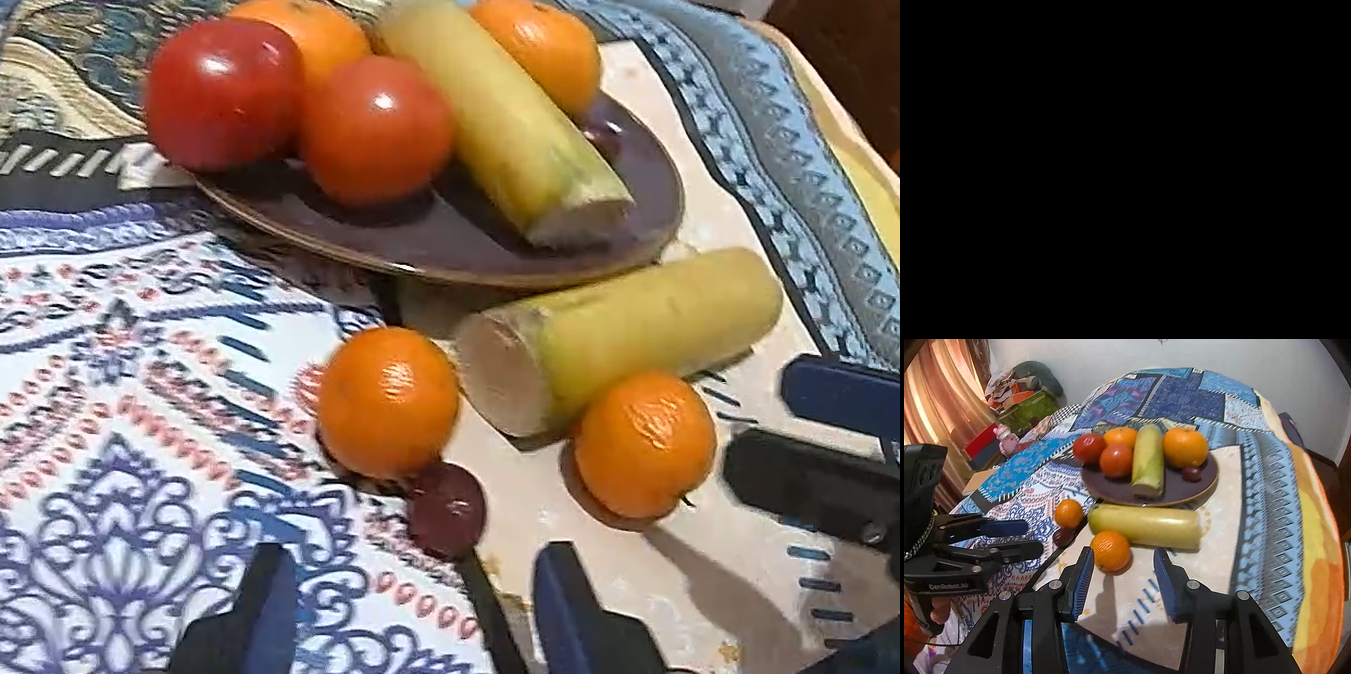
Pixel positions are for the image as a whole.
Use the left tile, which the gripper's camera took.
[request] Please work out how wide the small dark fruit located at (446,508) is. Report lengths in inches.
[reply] 0.7 inches
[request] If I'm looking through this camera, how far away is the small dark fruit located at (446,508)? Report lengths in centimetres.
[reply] 14.4 centimetres
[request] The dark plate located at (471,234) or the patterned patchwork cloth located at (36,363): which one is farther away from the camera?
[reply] The dark plate
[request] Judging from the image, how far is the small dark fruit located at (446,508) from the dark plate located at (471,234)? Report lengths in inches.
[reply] 4.1 inches
